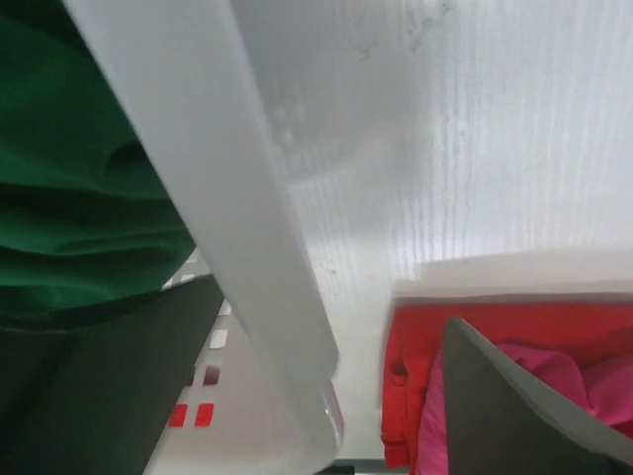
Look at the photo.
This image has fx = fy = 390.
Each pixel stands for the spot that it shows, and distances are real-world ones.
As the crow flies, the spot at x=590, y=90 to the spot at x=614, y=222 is 7.8 cm.
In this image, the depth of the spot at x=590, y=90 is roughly 14.4 cm.
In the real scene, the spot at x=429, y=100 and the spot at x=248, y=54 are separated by 6.7 cm, point to point.
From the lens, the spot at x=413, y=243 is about 19.0 cm away.
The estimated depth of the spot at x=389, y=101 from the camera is 14.2 cm.
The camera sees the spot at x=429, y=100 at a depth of 14.3 cm.
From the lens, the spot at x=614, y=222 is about 18.8 cm away.
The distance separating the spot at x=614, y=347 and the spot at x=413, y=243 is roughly 12.7 cm.
